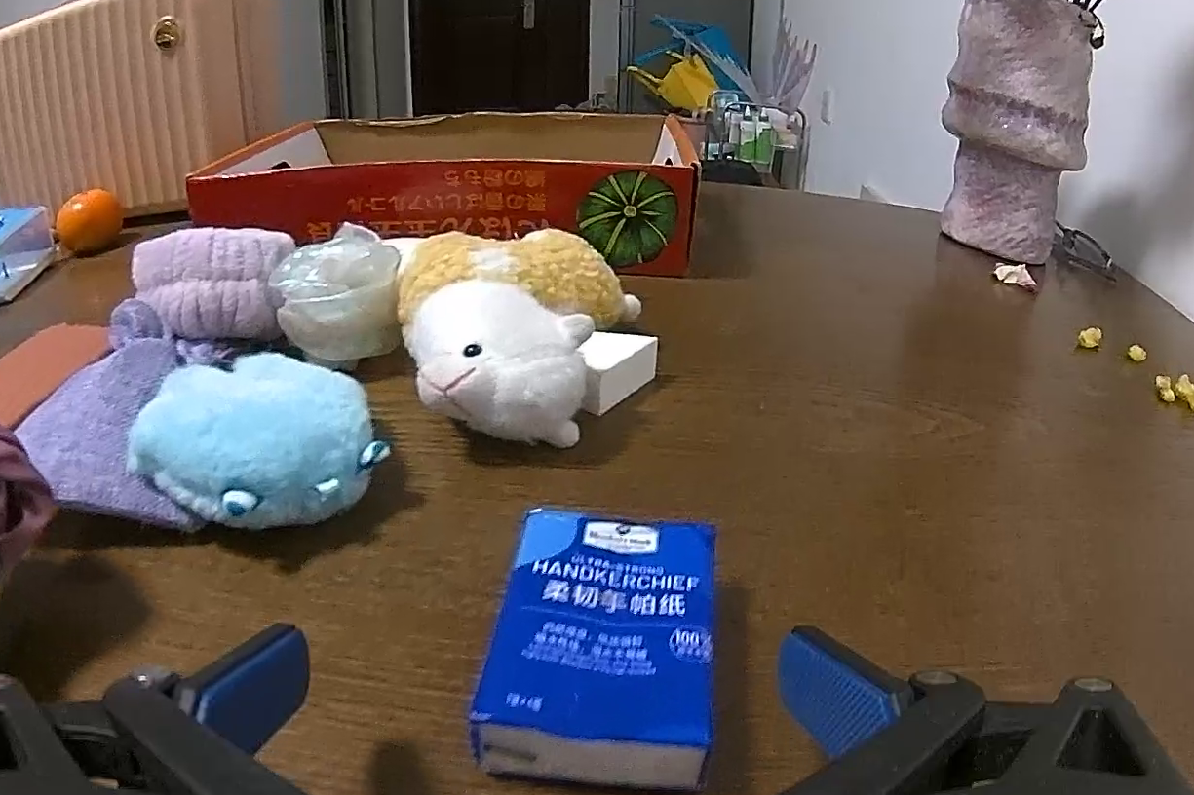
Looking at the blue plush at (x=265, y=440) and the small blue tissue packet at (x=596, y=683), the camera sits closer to the small blue tissue packet.
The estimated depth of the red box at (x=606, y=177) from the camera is 39.4 cm.
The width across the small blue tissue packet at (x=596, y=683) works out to 5.0 cm.
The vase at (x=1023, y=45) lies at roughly 40.8 cm from the camera.
